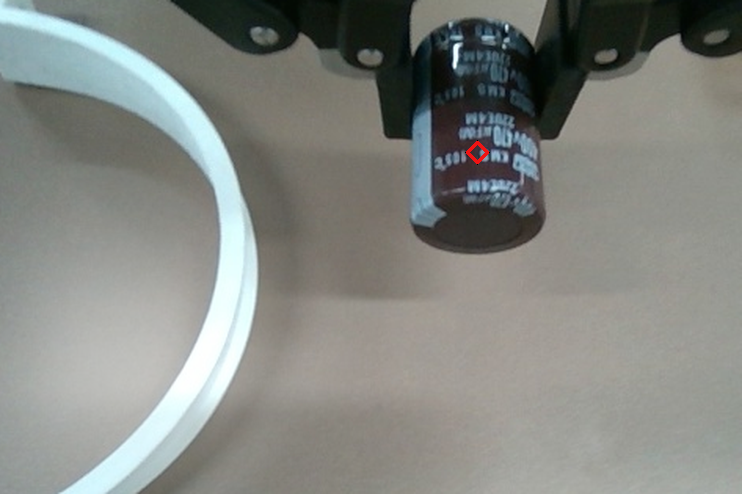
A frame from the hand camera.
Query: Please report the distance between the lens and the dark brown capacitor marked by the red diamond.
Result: 12.6 cm
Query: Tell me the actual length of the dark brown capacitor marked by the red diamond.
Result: 5.2 cm
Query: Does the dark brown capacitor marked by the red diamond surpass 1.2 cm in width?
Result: Yes
